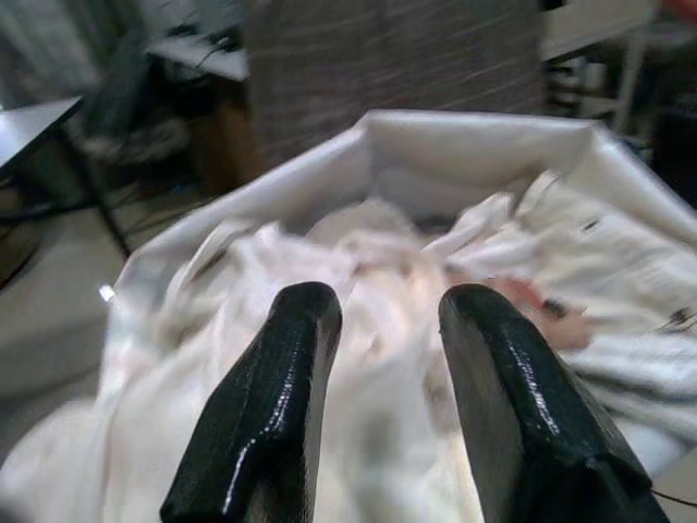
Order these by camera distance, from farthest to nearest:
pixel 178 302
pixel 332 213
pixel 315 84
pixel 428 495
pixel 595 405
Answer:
pixel 315 84
pixel 332 213
pixel 178 302
pixel 428 495
pixel 595 405

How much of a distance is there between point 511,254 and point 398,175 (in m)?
0.13

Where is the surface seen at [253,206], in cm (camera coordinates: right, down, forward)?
(-8.0, -4.6, 36.0)

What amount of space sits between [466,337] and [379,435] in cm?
12.1

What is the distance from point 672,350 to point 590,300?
0.09m

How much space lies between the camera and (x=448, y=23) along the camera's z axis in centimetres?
51.1

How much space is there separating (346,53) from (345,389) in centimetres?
45.6

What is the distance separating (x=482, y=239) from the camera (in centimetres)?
35.3

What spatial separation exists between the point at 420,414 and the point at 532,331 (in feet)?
0.47

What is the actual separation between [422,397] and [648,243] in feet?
0.71

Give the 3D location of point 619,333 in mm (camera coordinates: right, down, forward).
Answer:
(175, 46, 287)

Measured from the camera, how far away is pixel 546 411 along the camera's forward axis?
2.37 inches

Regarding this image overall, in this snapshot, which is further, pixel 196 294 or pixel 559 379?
pixel 196 294

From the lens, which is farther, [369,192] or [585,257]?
[369,192]

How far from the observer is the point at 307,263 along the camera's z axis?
0.34 m

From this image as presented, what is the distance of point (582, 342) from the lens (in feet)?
0.71

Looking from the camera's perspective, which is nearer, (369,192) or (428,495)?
(428,495)

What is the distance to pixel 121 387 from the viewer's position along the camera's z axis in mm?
226

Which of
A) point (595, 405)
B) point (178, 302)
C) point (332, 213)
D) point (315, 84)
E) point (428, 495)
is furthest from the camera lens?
point (315, 84)

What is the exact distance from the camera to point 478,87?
522 mm

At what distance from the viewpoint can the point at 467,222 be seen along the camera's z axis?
358 millimetres

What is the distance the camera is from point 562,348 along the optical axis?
221mm

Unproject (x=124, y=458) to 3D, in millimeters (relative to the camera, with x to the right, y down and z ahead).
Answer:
(-94, 81, 183)
